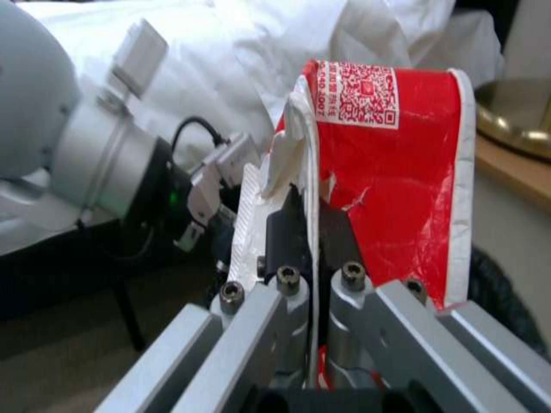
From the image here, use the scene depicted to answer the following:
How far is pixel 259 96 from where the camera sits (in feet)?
1.515

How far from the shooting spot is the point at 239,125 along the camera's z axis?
47.4cm

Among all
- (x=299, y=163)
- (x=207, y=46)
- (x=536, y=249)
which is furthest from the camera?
(x=207, y=46)

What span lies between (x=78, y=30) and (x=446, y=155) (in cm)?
54.4

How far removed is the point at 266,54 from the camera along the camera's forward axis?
0.433 meters

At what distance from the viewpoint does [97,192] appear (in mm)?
231

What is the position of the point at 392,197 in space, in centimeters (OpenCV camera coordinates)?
(6.6, -0.4, 15.5)

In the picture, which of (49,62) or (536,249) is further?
(536,249)

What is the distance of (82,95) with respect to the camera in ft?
0.734

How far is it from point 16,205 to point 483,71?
88.5cm

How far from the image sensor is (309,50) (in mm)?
398

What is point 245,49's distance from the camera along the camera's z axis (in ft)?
1.467

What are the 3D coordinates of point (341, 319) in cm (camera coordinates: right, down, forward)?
(2.2, 2.8, 9.1)

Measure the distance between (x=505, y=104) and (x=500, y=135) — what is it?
7.6cm

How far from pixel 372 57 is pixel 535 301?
33.0 cm

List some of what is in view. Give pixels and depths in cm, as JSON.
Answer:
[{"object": "wrapper", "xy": [396, 189], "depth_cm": 15.6}]

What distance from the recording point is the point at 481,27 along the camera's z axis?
26.28 inches

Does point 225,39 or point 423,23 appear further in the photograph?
point 423,23
